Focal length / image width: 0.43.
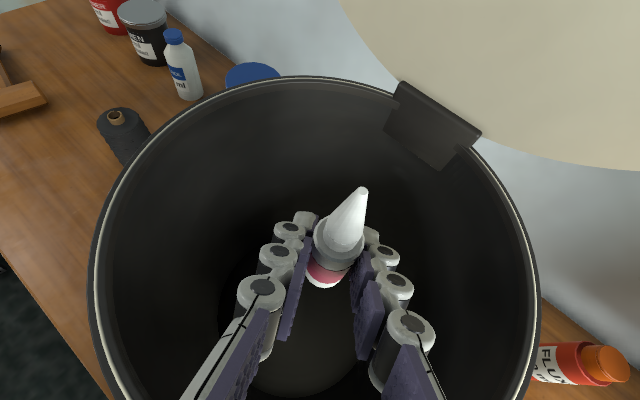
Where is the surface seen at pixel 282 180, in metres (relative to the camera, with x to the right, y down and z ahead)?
(-0.044, -0.023, 0.336)

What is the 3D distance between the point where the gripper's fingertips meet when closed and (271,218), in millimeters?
279

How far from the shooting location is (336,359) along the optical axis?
16.33 inches

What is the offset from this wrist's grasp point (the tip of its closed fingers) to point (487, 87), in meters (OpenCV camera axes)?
(0.090, -0.092, 0.018)

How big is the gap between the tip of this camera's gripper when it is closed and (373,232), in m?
0.026

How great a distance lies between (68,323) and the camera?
0.414 meters

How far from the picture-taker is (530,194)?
43.1cm

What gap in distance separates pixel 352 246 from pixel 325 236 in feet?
0.040

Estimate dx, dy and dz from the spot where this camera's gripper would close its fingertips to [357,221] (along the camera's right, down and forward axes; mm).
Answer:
(8, -19, -41)

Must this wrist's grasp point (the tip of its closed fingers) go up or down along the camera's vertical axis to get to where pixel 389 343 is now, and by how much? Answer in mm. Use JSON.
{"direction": "down", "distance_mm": 17}

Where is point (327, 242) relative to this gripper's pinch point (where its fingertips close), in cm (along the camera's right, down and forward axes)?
(-0.3, -0.9, -2.4)

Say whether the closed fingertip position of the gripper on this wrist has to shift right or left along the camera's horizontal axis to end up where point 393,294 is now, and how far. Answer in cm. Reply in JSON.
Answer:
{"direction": "right", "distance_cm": 2.1}

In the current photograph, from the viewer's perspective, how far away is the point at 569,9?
109mm

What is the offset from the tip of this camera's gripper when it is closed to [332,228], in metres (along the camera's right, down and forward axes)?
(-0.001, -0.016, -0.033)

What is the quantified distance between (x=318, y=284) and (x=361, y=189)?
0.276ft

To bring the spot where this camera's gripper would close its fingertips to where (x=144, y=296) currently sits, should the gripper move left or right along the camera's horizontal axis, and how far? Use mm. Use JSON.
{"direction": "left", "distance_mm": 115}

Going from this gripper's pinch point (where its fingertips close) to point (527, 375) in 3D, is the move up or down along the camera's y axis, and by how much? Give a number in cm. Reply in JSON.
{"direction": "down", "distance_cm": 5.8}

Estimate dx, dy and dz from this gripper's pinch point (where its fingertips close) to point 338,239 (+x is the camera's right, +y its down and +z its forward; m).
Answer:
(0.001, -0.011, -0.032)

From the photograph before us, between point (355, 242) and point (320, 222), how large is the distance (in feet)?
0.070

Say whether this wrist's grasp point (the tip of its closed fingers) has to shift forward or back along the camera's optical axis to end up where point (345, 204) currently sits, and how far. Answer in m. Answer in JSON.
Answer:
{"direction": "back", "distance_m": 0.044}
